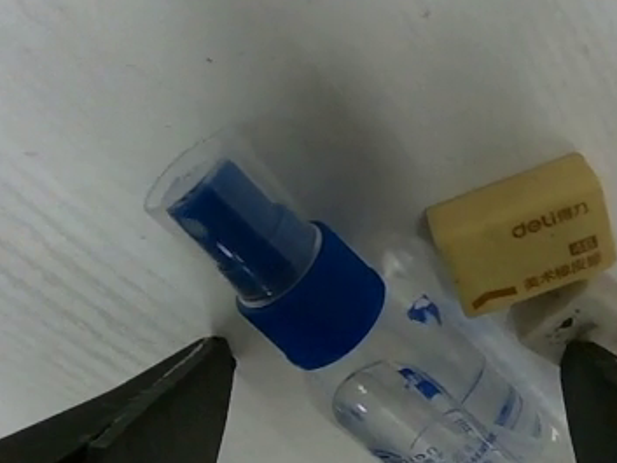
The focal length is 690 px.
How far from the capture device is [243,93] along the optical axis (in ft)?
0.397

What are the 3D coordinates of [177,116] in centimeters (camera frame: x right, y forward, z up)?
(-2.2, 12.4, 2.0)

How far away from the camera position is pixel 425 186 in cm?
13.1

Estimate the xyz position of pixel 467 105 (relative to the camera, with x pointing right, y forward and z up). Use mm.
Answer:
(28, 122, 23)

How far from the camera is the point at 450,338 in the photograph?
13.7 centimetres

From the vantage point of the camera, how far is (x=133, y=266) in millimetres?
141

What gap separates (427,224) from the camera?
0.135 meters

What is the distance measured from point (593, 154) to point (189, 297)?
0.280 ft

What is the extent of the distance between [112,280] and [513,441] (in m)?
0.089

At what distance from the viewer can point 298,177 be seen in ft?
0.426

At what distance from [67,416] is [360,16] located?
76mm

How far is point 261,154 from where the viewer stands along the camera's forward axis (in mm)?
127

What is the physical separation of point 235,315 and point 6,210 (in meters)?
0.047

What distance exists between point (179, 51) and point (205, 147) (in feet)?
0.058

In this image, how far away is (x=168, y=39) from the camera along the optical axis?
0.116m

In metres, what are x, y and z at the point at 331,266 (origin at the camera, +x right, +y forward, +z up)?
(0.004, 0.117, -0.006)

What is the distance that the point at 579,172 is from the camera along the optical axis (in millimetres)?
123

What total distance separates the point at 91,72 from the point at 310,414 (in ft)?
0.298
